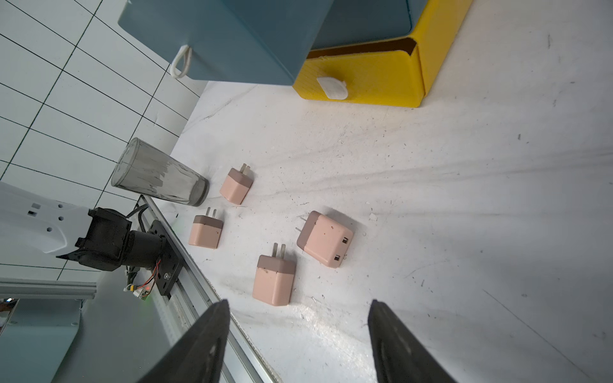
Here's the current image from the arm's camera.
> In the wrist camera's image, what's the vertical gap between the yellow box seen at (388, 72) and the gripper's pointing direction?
3.6 inches up.
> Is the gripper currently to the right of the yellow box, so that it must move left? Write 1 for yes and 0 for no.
0
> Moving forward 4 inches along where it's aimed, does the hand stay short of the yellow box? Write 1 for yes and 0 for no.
1
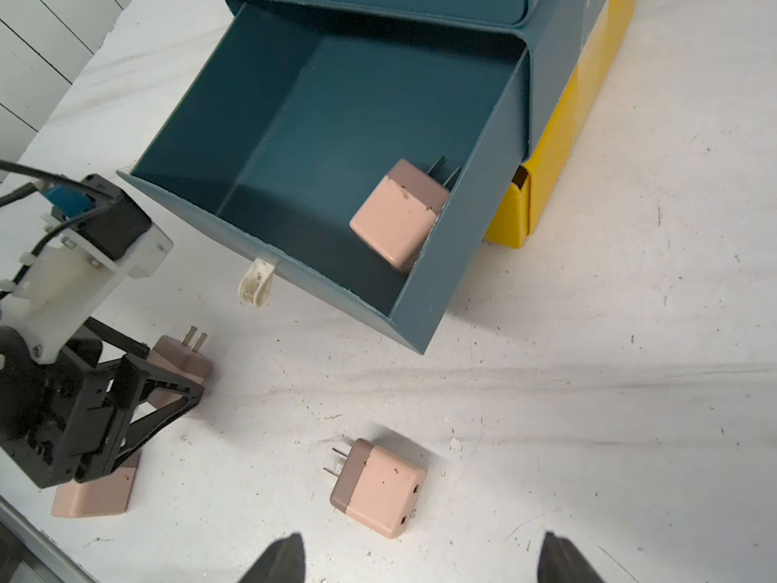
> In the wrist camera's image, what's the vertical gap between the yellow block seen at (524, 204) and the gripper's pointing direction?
1.4 inches up.
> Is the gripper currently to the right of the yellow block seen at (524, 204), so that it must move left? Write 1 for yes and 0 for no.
0
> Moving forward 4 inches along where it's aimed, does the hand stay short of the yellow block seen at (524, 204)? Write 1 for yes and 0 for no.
1
